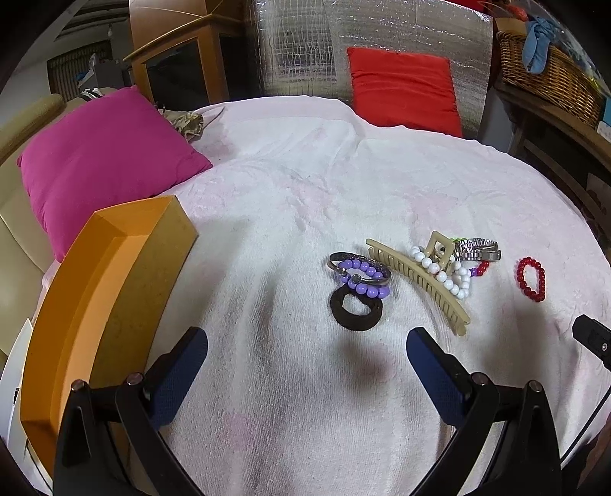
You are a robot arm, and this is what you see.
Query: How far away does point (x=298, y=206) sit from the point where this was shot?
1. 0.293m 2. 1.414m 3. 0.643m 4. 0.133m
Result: 1
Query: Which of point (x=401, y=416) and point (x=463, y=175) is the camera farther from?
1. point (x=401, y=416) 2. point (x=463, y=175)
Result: 2
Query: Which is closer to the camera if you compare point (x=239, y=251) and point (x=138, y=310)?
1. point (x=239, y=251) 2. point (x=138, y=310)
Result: 2
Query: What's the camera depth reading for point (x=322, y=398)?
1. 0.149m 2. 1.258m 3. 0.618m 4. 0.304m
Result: 1
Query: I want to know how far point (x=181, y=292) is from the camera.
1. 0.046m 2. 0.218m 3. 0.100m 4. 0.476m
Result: 2
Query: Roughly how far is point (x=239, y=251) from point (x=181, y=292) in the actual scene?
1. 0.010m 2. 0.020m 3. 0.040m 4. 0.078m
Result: 4
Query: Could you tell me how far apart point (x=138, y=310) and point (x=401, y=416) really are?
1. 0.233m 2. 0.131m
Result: 1
